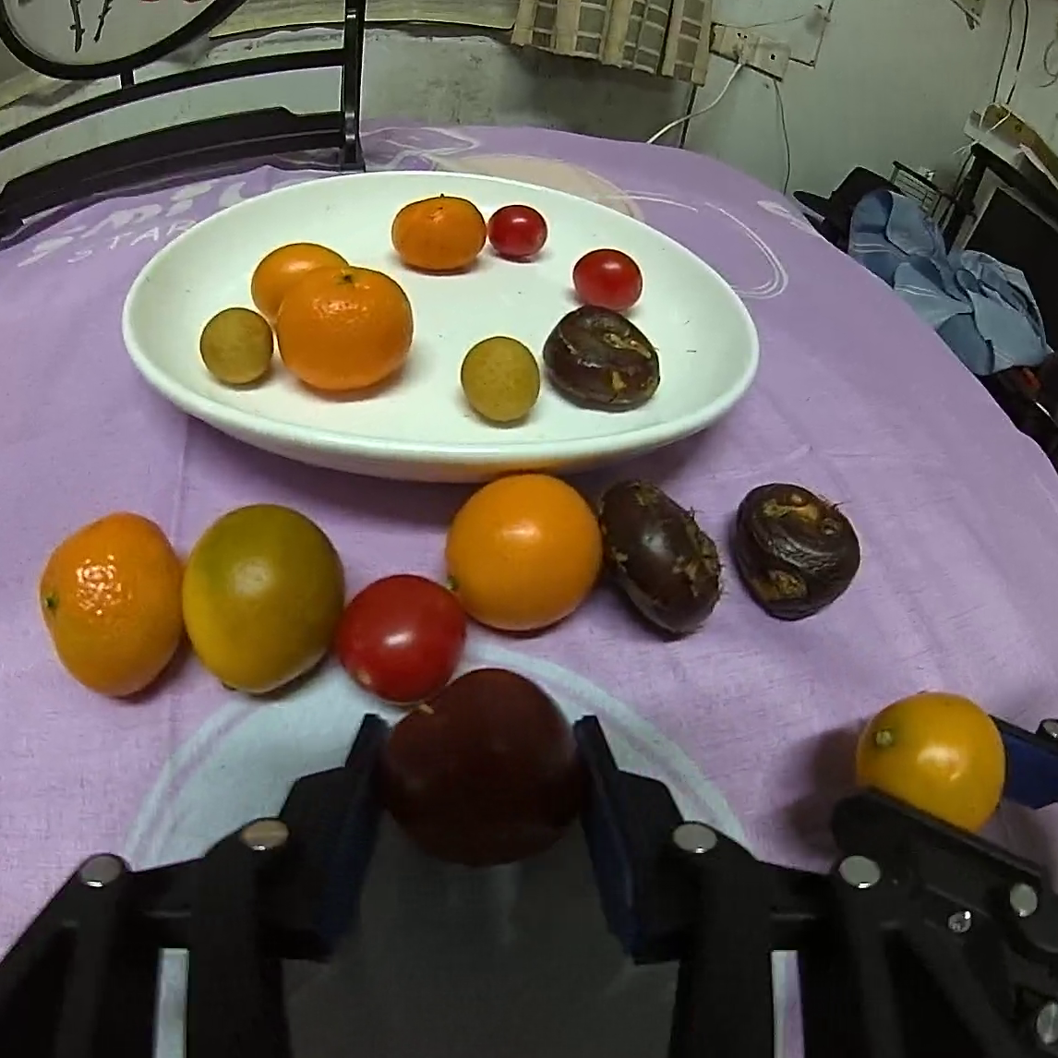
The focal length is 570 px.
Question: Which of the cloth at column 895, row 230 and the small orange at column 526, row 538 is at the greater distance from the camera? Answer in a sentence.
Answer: I'd go with the cloth.

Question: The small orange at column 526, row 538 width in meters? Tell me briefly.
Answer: 0.037 m, roughly.

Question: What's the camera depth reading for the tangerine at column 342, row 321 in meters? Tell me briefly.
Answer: Roughly 0.156 m from the viewpoint.

